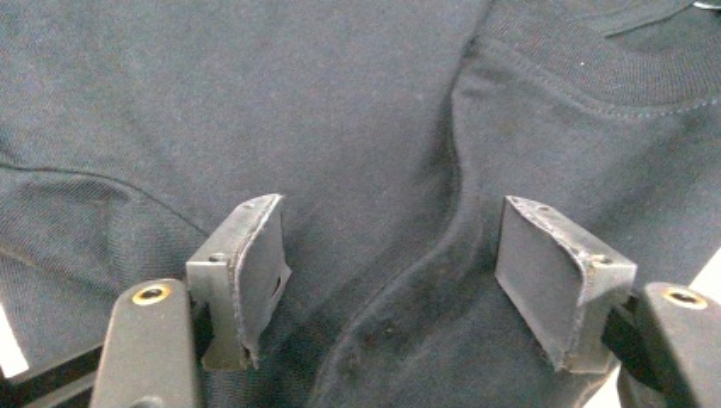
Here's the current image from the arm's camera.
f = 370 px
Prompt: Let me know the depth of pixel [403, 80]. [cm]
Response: 13.6 centimetres

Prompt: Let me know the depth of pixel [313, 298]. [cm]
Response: 9.7 centimetres

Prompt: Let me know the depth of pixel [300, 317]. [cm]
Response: 9.5 centimetres

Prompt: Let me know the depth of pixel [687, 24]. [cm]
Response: 14.2 centimetres

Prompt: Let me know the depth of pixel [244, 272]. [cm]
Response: 7.0 centimetres

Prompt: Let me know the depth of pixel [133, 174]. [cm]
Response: 10.4 centimetres

